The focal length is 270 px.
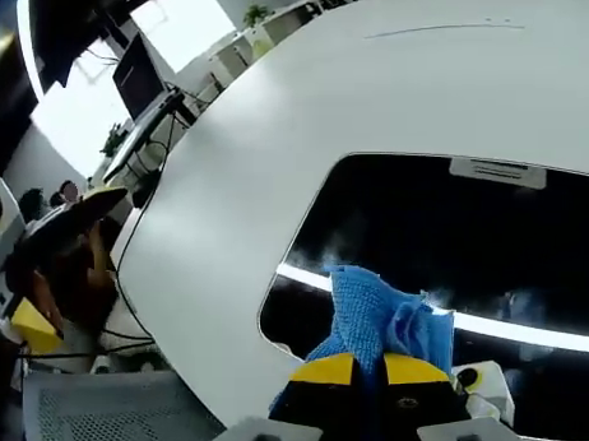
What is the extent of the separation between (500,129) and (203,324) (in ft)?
0.96

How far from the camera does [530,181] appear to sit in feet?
0.38

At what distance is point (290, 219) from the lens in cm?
22.0

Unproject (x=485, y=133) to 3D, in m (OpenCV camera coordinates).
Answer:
(0.142, -0.071, 0.160)

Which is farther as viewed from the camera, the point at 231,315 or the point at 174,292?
the point at 174,292

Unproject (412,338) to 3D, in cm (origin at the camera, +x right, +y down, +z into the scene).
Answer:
(4.7, 4.9, 9.5)

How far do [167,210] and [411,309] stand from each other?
1.355ft

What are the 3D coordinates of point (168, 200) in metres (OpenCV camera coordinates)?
(-0.226, -0.036, 0.440)

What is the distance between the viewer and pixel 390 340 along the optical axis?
9.4cm

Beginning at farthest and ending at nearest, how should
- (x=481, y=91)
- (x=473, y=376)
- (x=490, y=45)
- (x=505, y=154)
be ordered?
(x=490, y=45) > (x=481, y=91) > (x=505, y=154) > (x=473, y=376)

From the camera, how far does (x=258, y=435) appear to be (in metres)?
0.05

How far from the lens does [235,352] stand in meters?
0.18

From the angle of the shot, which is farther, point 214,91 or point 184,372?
point 214,91

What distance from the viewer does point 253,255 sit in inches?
8.73

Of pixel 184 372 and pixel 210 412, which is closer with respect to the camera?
pixel 210 412

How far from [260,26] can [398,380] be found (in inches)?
162.19

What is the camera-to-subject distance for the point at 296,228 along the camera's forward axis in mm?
210

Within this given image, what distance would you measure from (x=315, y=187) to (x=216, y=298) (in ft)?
0.42

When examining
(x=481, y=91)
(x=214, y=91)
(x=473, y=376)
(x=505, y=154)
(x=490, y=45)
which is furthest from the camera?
(x=214, y=91)

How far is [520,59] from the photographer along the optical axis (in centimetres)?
18.3

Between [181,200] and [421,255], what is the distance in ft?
1.19

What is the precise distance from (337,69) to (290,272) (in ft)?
1.12

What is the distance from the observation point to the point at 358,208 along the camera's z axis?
0.18 m
